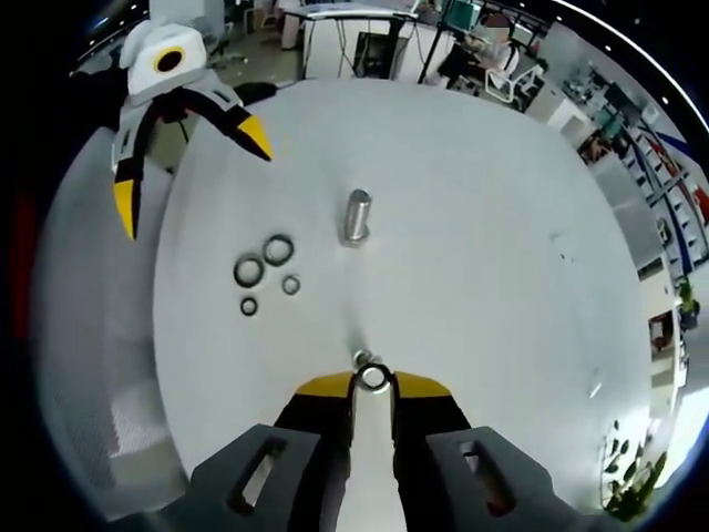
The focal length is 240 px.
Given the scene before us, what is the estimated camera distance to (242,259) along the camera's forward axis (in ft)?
0.716

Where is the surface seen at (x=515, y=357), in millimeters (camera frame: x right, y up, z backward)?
(179, -103, -223)

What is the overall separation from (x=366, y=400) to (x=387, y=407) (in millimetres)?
21

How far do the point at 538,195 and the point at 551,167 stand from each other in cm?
18.4

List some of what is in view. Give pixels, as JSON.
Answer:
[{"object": "small washer", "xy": [374, 378]}]

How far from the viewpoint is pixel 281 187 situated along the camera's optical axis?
257 mm

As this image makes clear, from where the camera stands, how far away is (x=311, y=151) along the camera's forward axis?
0.935ft

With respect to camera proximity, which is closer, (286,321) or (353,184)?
(286,321)

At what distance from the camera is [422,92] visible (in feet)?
1.346

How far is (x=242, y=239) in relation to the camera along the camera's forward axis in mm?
227

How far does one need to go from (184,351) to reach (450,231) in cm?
32.8

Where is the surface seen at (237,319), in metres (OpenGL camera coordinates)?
(-0.121, -0.047, -0.198)

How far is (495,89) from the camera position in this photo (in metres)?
1.396

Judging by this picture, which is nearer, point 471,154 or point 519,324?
point 519,324

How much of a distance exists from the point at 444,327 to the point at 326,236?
15.4 centimetres

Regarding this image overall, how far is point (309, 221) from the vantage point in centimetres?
24.6

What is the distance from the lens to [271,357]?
19.1 centimetres

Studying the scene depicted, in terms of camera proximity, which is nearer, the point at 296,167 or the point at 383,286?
the point at 383,286
